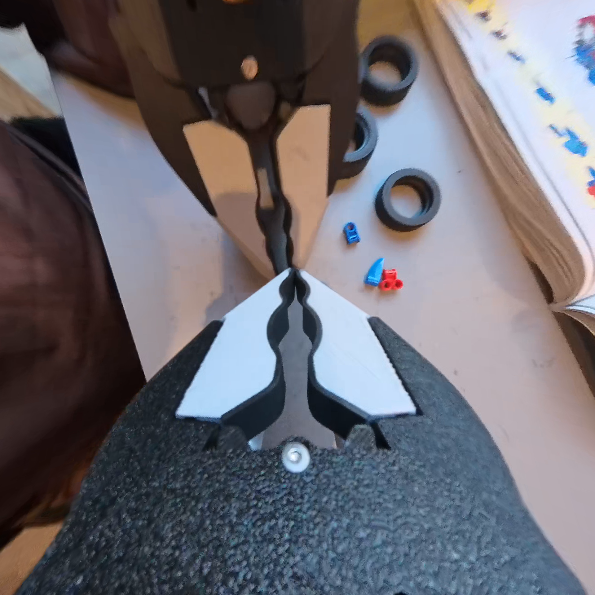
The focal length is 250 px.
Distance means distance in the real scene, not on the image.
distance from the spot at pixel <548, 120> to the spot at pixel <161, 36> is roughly 22.7 cm
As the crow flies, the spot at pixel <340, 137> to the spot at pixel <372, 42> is 12.5 cm.
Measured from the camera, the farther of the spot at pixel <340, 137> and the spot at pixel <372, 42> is the spot at pixel <372, 42>.
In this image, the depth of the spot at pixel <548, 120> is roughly 16.4 cm.
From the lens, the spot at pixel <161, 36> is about 8.6 cm away.
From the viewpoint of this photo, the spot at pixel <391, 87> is 17.7 cm away.
